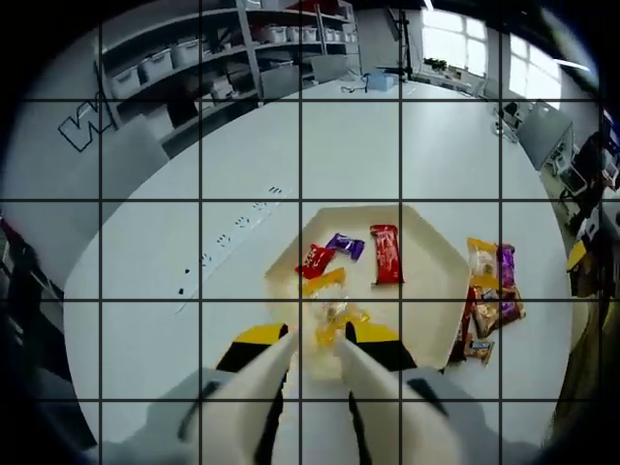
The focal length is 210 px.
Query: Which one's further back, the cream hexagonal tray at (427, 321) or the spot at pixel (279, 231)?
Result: the spot at pixel (279, 231)
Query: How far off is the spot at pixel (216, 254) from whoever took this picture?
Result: 10.6 inches
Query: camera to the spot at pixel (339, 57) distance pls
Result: 70.9 inches
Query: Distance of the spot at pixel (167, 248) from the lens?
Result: 11.6 inches
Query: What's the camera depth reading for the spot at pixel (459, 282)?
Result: 6.7 inches
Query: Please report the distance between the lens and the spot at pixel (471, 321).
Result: 6.2 inches
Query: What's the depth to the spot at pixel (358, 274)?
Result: 8.5 inches
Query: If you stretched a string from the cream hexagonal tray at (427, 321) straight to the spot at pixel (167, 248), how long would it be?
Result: 15.7 inches
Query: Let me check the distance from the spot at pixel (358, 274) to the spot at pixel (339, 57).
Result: 106.9 inches
